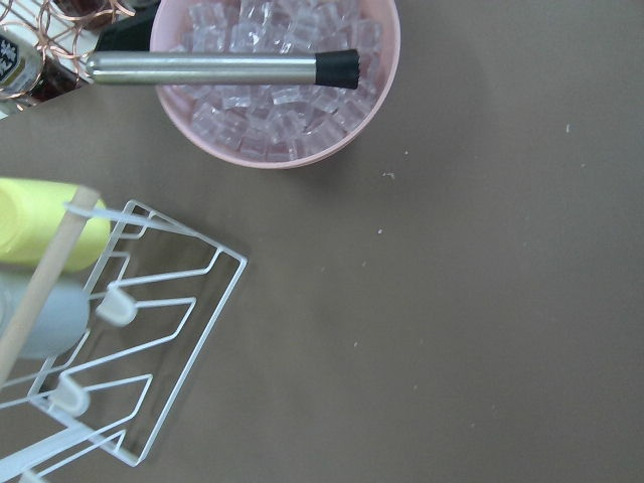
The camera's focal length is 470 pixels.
Compare the depth of the spot at pixel <51, 252> and the spot at pixel <255, 133>. Which is farther? Use a full sentence.
=> Seen from the camera, of the spot at pixel <51, 252> and the spot at pixel <255, 133> the further one is the spot at pixel <255, 133>.
depth from camera for the spot at pixel <548, 426>
Use a full sentence.
=> The camera sees the spot at pixel <548, 426> at a depth of 411 mm.
Based on this photo, what's the distance between the spot at pixel <605, 271> and the spot at pixel <623, 437>? Use a full sentence.
=> The spot at pixel <605, 271> and the spot at pixel <623, 437> are 145 mm apart.
Find the depth of the spot at pixel <605, 271>. Use a full sentence.
=> The photo places the spot at pixel <605, 271> at a depth of 413 mm.
Depth of the spot at pixel <623, 437> from the viewer? Use a full sentence.
=> As far as I can tell, the spot at pixel <623, 437> is 404 mm from the camera.
Please report the distance between the lens and the spot at pixel <433, 166>. Use a full sentence.
=> The distance from the camera to the spot at pixel <433, 166> comes out to 436 mm.
How far back from the lens is the spot at pixel <508, 390>? Use a full sentence.
=> The distance from the camera to the spot at pixel <508, 390> is 417 mm.
What's the spatial distance between the spot at pixel <508, 390> and the spot at pixel <255, 133>? Use a full sentence.
=> Going straight from the spot at pixel <508, 390> to the spot at pixel <255, 133> covers 320 mm.
